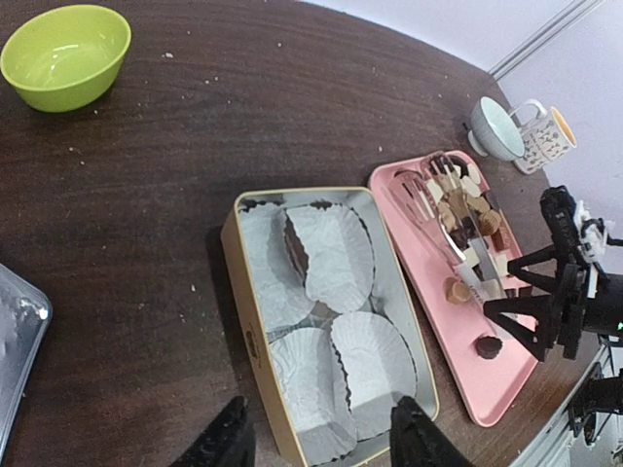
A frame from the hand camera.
How far from the camera would you say the point at (x=365, y=212) is? No need to be exact. Don't use digits.
=> Twenty-seven centimetres.
I'd like the distance from the camera to the point at (x=183, y=281). No need to be exact. Don't use digits.
=> Twenty-two centimetres.
How far are the point at (x=339, y=380) and the point at (x=365, y=212) from each other? No need to be exact. Don't use digits.
=> Fourteen centimetres.
From where this photo was taken, how far away is the point at (x=334, y=94)? No need to be exact. Don't use digits.
=> Thirty-six centimetres.
How far back from the lens is the point at (x=64, y=322)? No need to be exact. Don't use digits.
=> Seventeen centimetres.
The point at (x=339, y=380) — depth? No need to be exact. Don't use digits.
=> Twenty-three centimetres.
is the point at (x=232, y=365) further away than 10 centimetres from cam
Yes or no?
=> Yes.
